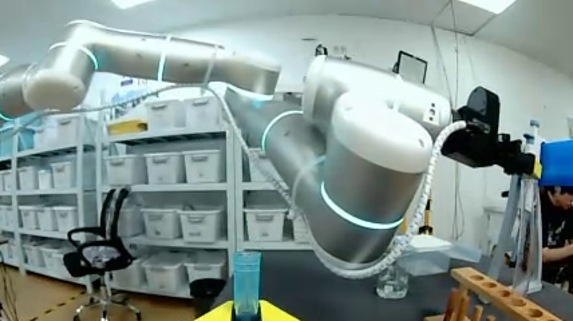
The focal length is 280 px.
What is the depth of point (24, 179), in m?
2.354
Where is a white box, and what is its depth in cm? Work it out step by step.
Pixel: (205, 163)
Edge pixels: (184, 167), (223, 165)
Size in the image = √((223 - 184)² + (167 - 165)²) = 39 px
Actual size ≈ 29.0 cm
Depth = focal length × actual size / size in the image = 280 × 29.0 / 39 = 208.2 cm
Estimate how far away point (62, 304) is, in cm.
189.9
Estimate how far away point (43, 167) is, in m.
2.429
